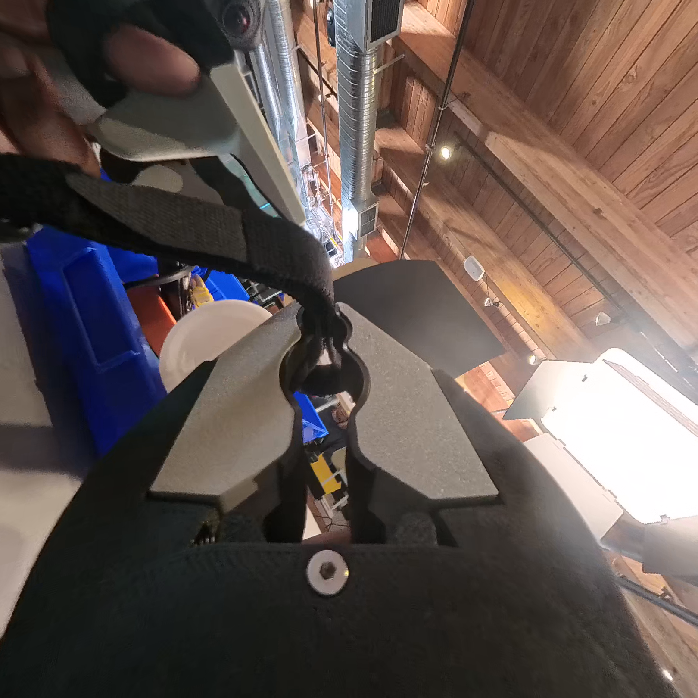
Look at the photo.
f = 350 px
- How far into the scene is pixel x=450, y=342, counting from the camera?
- Close to 71.2 cm.
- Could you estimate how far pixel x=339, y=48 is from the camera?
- I'd estimate 281.8 cm.
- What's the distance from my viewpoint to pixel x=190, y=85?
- The depth is 12.0 cm.
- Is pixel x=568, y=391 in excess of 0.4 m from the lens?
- Yes.
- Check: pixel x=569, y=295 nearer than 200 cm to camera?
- No.
